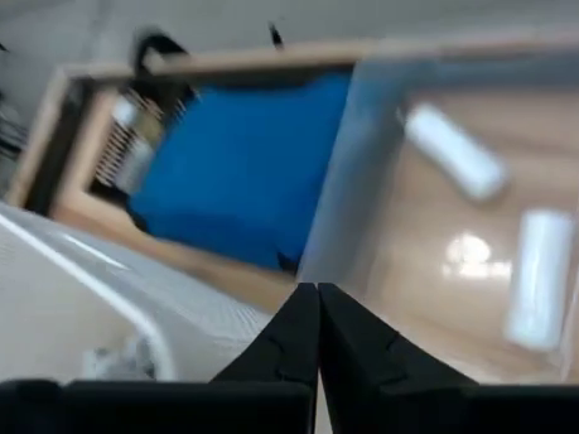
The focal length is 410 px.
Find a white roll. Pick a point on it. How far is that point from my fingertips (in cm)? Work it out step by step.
Where the fingertips would meet: at (316, 298), depth ≈ 10.9 cm
White roll: at (534, 328), depth ≈ 23.5 cm
Ahead = object depth − fingertip depth = 23.5 − 10.9 = 12.6 cm
Right of the fingertips ≈ 13.8 cm
Down from the fingertips ≈ 3.9 cm
Distance = √(ahead² + right² + down²) = √(12.6² + 13.8² + 3.9²) = 19.1 cm
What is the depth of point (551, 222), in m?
0.233
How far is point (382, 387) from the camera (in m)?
0.057
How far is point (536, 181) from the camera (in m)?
0.264
